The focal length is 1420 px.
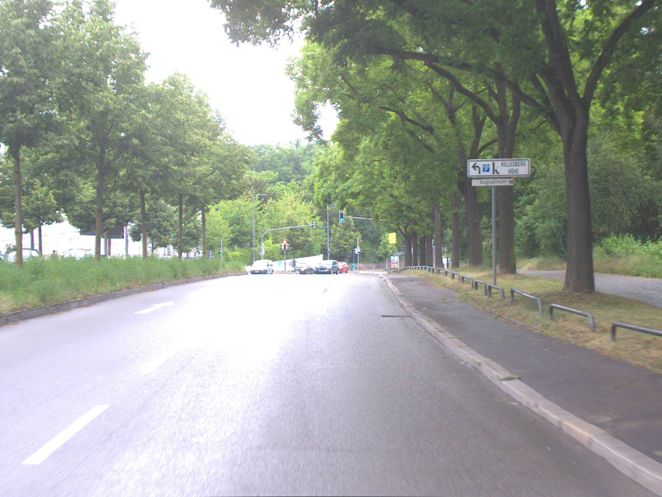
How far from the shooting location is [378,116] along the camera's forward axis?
149 ft

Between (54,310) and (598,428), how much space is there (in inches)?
661

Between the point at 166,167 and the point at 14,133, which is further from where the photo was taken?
the point at 166,167

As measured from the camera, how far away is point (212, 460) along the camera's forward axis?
9.21m

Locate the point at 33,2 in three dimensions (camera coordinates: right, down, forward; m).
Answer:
(-6.14, -5.04, 29.15)

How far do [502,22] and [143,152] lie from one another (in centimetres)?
1946

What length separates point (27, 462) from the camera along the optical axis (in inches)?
364

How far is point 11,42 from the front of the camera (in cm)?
2846

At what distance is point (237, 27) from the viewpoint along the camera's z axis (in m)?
27.6

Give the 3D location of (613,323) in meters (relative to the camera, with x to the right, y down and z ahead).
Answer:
(3.66, 0.96, 18.43)

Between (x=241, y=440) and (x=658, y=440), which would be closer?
(x=658, y=440)

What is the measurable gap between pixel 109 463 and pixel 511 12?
15.4m

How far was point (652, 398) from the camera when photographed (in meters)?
11.6

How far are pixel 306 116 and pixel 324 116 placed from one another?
577 mm

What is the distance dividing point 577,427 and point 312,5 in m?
22.3

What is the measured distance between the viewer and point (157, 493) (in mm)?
8118

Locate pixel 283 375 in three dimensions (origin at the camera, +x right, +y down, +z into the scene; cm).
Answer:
(-50, 133, 1485)

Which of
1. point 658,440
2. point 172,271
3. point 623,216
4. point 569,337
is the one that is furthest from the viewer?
point 623,216

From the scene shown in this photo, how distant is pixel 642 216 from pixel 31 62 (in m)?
30.7

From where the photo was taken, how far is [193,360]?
16.2 metres

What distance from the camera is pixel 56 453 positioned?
31.3 feet

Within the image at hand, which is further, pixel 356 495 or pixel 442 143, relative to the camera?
pixel 442 143

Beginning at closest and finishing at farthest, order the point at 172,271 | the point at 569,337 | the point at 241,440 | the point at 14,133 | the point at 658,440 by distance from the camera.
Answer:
the point at 658,440 < the point at 241,440 < the point at 569,337 < the point at 14,133 < the point at 172,271
